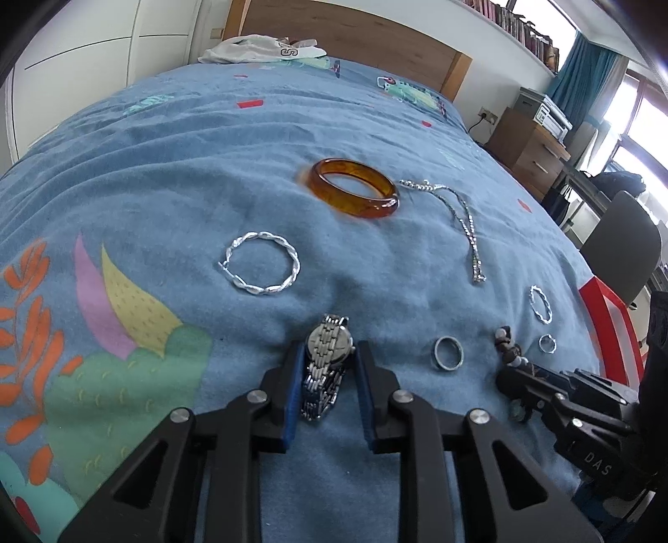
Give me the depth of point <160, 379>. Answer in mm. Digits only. 79
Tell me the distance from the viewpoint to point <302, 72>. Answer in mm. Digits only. 754
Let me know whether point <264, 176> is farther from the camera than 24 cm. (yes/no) No.
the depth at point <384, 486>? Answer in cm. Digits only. 7.9
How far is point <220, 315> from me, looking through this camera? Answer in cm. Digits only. 10.5
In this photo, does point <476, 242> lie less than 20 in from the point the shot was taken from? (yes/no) Yes.
